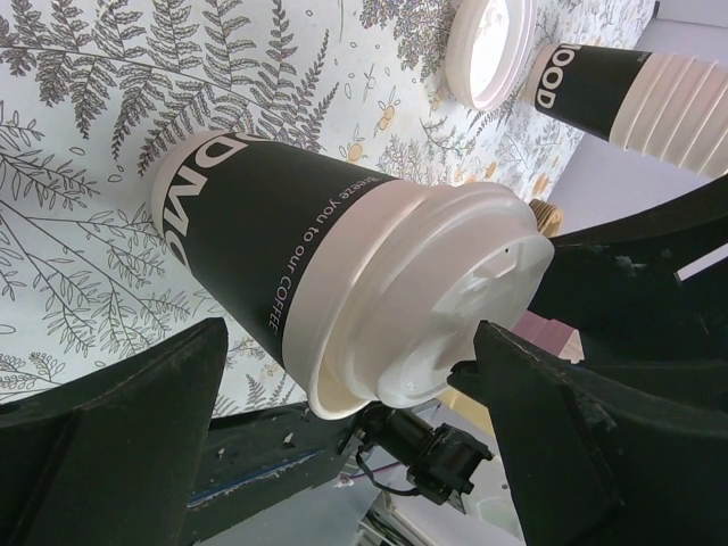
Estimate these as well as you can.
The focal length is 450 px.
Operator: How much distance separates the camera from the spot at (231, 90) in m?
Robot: 0.189 m
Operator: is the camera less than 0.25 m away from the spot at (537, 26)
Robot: nope
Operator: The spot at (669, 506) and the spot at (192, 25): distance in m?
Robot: 0.192 m
